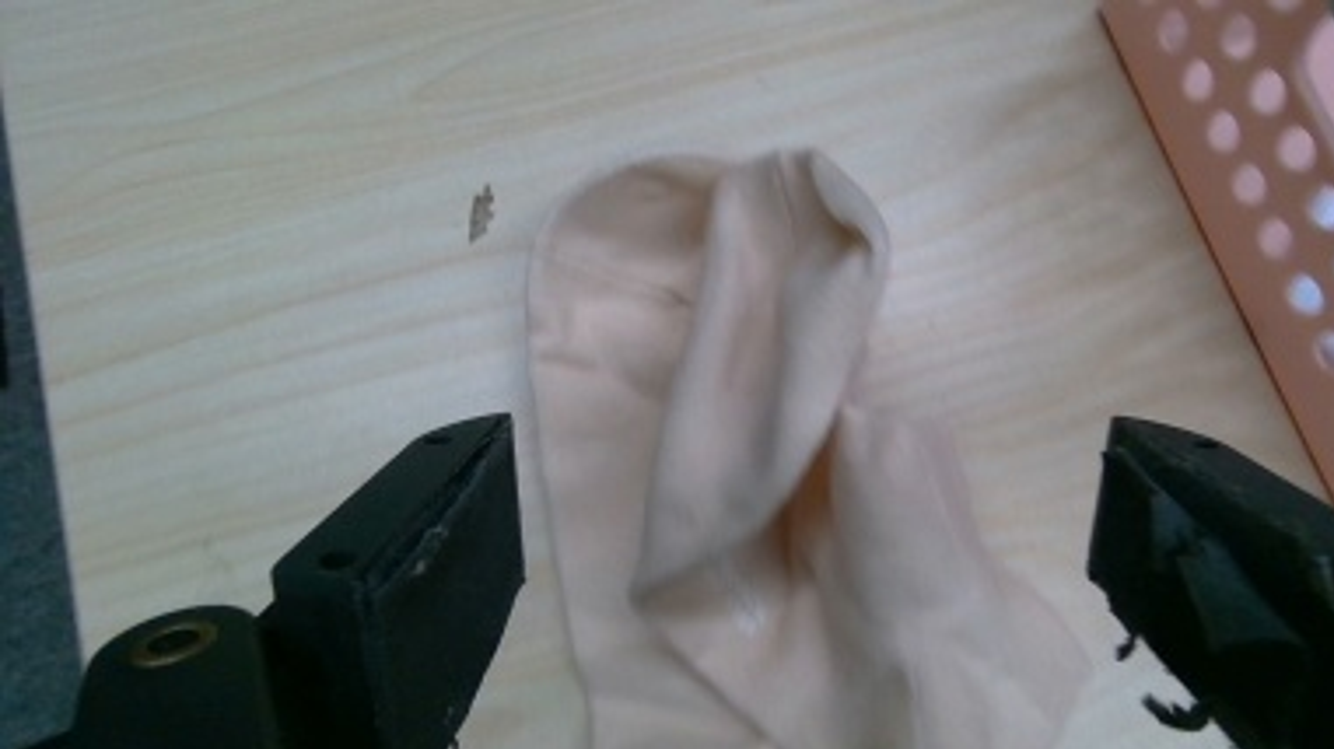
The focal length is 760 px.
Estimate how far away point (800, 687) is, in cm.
17.6
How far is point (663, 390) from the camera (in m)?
0.191
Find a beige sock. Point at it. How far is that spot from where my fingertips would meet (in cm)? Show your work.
Where the fingertips would meet: pixel (807, 470), depth ≈ 11.4 cm
Beige sock: pixel (831, 673), depth ≈ 17.7 cm
Ahead = object depth - fingertip depth = 17.7 - 11.4 = 6.3 cm
Right of the fingertips ≈ 1.1 cm
Down from the fingertips ≈ 5.2 cm
Straight-line distance = √(ahead² + right² + down²) = √(6.3² + 1.1² + 5.2²) = 8.2 cm
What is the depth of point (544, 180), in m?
0.201
